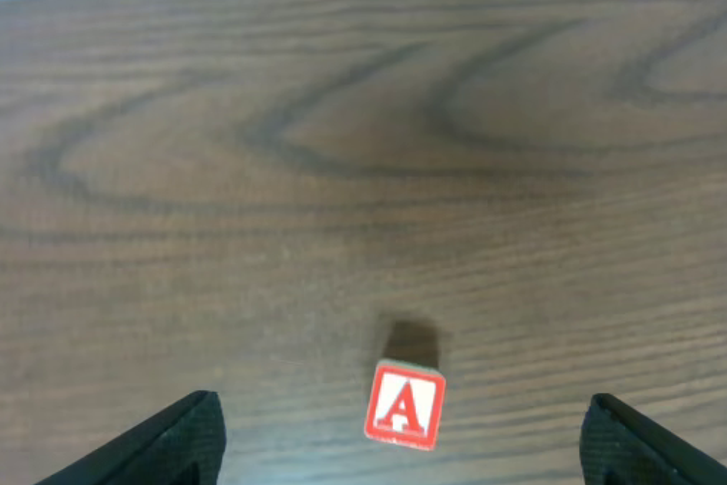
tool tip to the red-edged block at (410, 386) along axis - 0.082 metres.
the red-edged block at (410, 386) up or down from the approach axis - Down.
